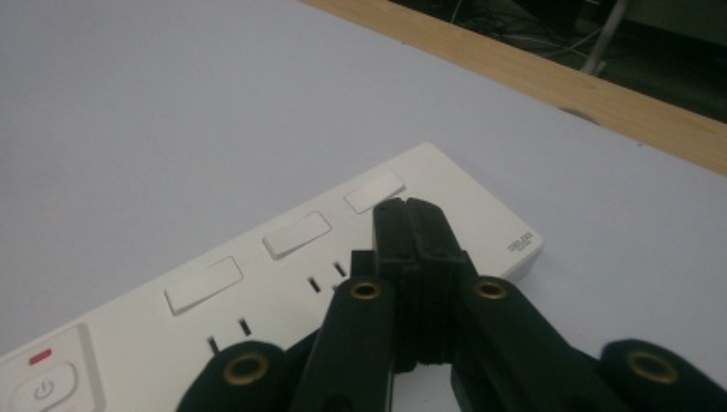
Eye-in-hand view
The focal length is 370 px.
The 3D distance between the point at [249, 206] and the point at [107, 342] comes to 95 mm.
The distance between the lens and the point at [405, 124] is 264 mm.
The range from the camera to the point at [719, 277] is 190 mm.
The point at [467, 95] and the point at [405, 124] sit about 62 mm from each other.
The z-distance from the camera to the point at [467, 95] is 287 mm.
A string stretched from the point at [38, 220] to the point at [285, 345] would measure 170 mm.
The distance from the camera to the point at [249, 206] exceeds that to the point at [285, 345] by 73 mm.
